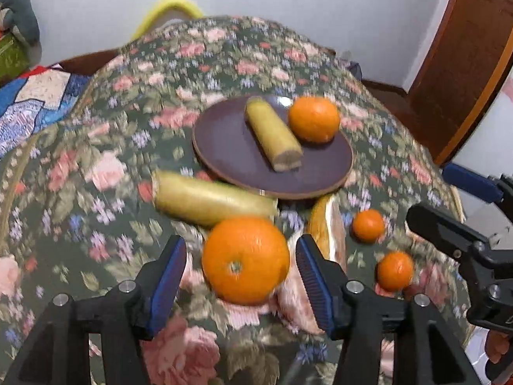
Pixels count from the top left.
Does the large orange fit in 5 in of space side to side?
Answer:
Yes.
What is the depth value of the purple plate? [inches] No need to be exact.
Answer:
11
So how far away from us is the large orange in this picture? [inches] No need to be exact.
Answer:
6
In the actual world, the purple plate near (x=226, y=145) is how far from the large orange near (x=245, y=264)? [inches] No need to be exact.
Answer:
6
